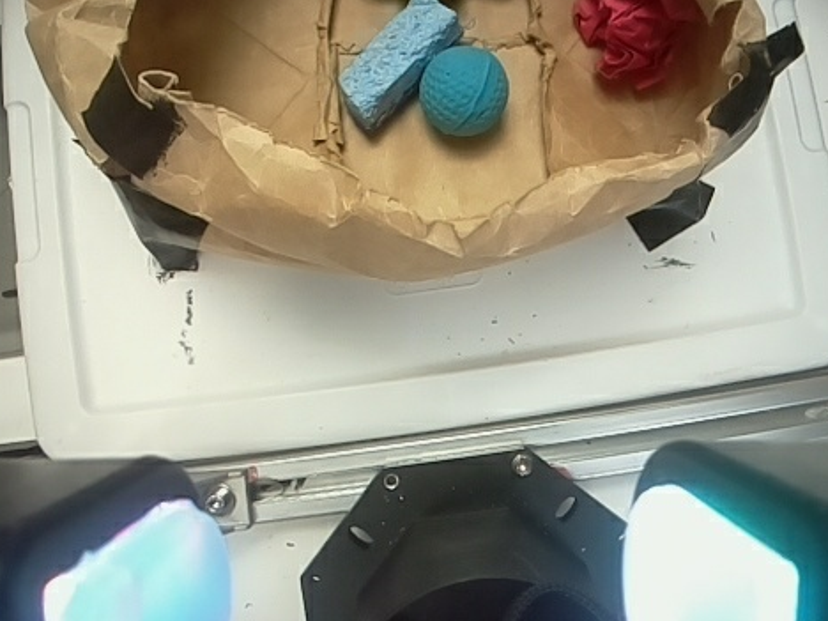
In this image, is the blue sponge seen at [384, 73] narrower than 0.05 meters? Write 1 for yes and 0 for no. 1
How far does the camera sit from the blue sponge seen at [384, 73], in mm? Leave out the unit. 256
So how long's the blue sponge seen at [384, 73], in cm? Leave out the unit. 6.4
